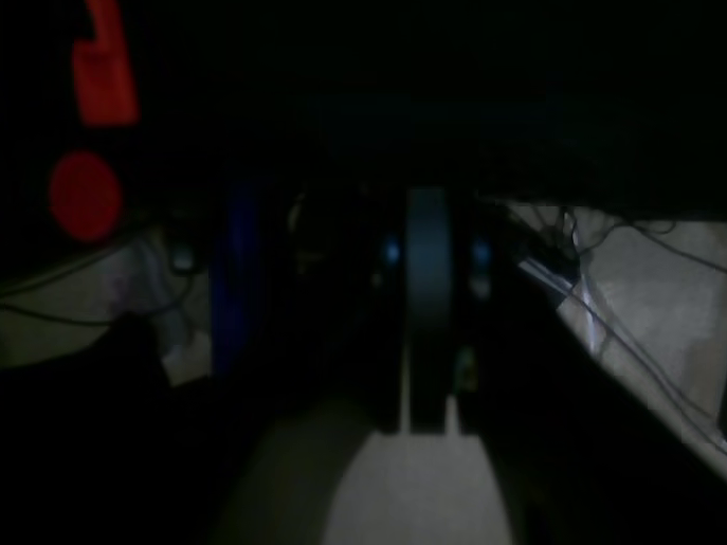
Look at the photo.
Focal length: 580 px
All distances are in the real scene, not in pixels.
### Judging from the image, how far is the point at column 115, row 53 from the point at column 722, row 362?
96.2 centimeters

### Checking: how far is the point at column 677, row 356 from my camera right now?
88.0 centimeters

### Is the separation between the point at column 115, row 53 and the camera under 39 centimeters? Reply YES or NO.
YES

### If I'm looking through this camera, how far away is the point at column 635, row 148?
12.6 centimeters

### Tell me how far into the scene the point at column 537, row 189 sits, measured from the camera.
13.7 centimeters

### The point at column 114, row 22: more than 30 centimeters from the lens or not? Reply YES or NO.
NO

